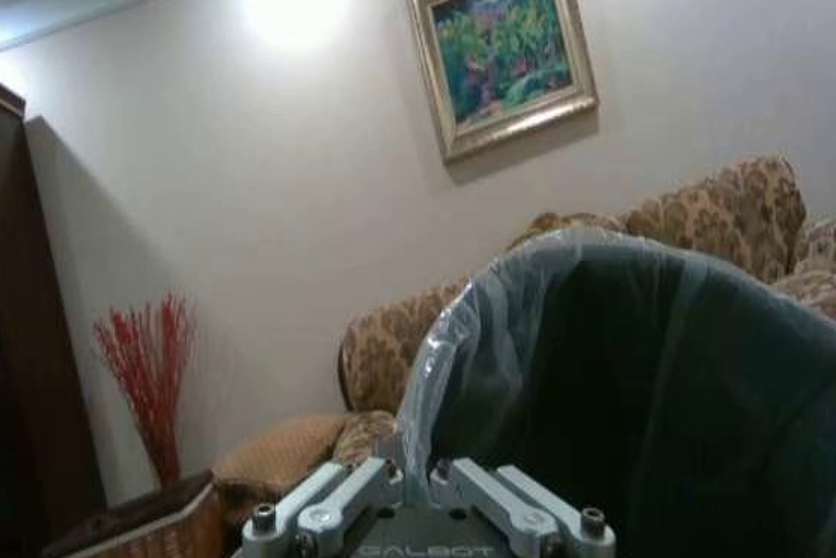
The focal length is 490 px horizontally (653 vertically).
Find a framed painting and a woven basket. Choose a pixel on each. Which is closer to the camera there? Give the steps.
Framed painting: pixel (505, 58), depth ~ 236.5 cm
Woven basket: pixel (154, 545), depth ~ 139.9 cm
Comparison: 139.9 < 236.5
Closer: woven basket
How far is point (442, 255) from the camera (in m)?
2.310
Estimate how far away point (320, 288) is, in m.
2.264
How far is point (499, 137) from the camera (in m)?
2.342
